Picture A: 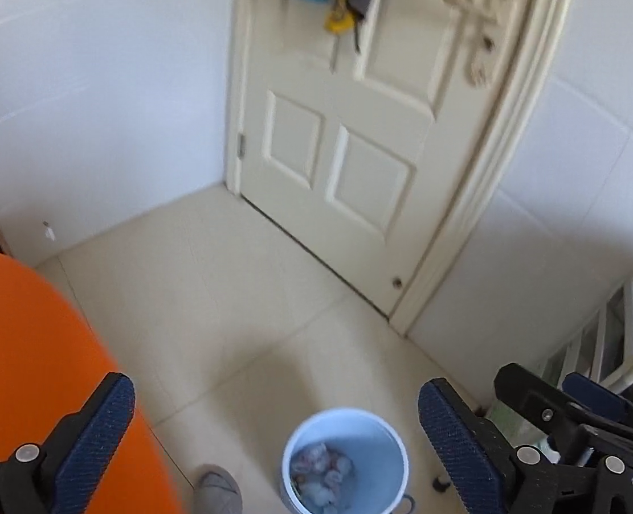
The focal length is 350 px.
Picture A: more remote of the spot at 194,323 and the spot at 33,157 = spot at 194,323
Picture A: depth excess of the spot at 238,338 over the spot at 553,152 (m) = 0.386
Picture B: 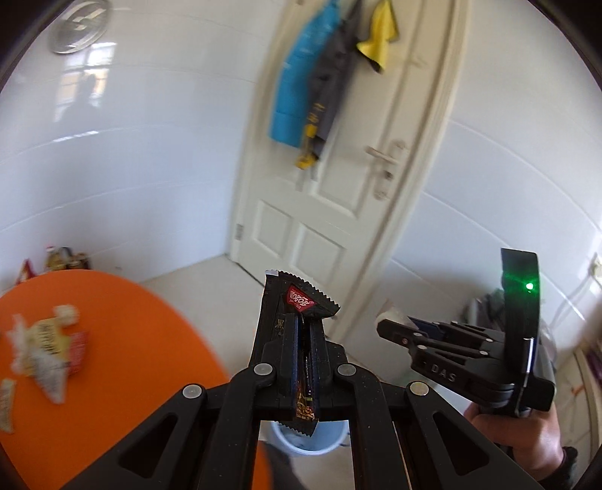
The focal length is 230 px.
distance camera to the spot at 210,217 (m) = 1.222
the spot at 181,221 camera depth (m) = 1.079
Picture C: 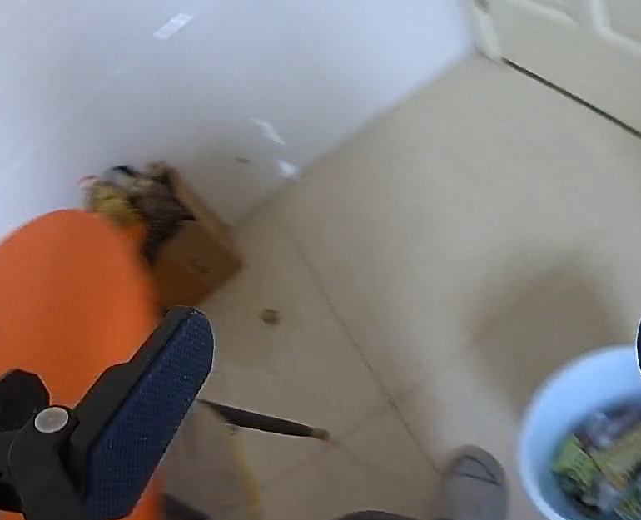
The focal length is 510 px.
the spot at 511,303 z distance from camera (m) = 0.989
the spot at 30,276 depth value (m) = 0.495
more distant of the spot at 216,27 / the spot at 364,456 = spot at 216,27
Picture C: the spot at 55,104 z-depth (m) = 1.178
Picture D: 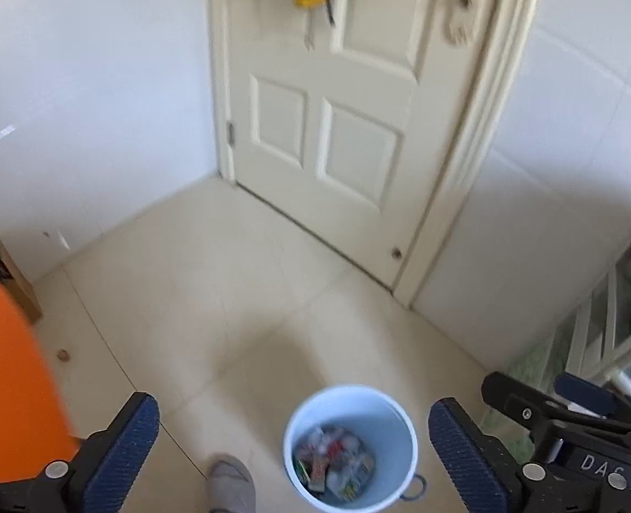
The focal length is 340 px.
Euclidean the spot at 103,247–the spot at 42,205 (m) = 0.299
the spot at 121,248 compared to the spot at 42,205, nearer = spot at 42,205
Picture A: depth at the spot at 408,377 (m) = 1.070
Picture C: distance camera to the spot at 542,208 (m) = 1.064
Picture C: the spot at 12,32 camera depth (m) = 1.023
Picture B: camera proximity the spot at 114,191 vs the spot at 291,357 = spot at 291,357
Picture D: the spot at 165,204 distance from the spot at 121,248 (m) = 0.260
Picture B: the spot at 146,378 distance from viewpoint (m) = 0.212
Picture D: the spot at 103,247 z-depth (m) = 1.062
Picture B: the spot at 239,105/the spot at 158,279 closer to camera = spot at 239,105
